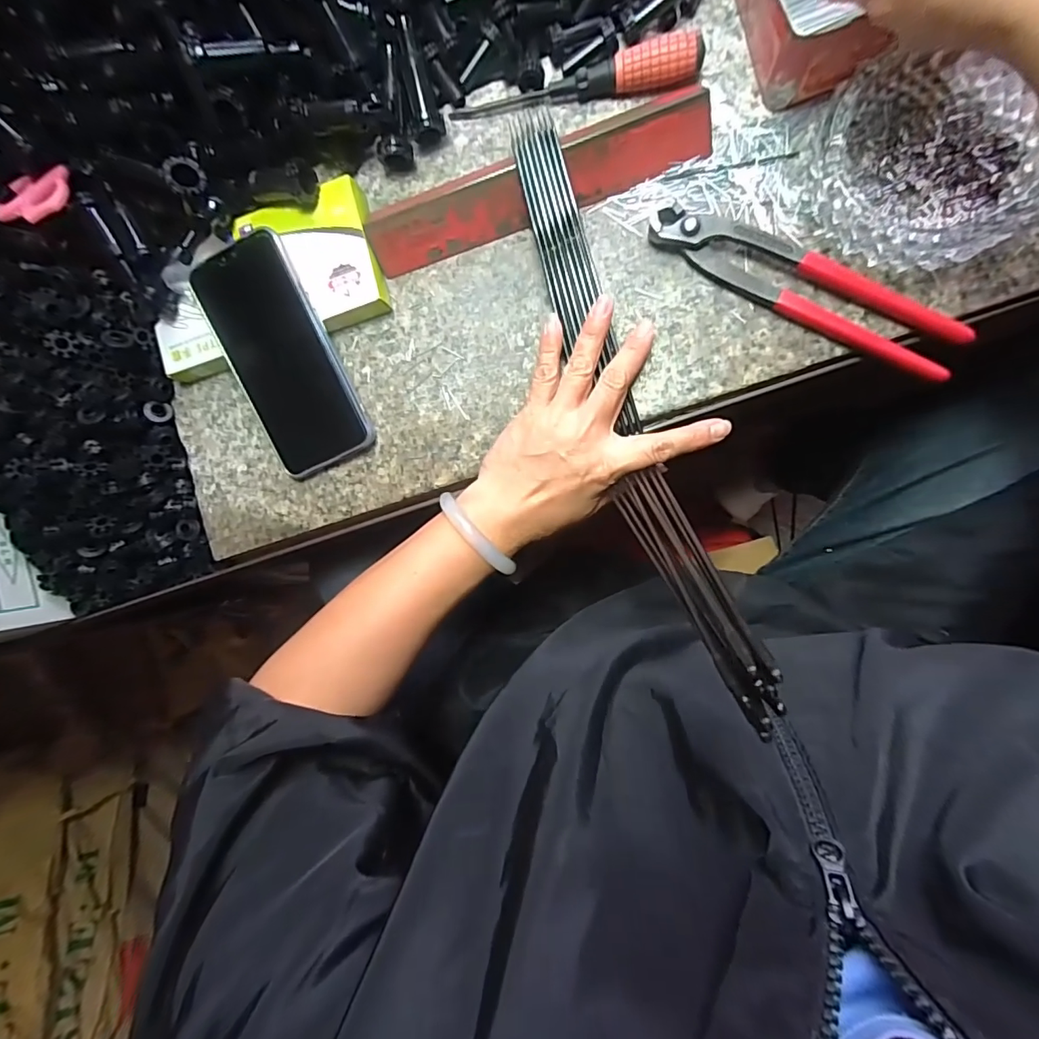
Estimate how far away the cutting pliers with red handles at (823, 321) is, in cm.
30.3
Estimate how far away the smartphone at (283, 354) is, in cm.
34.7
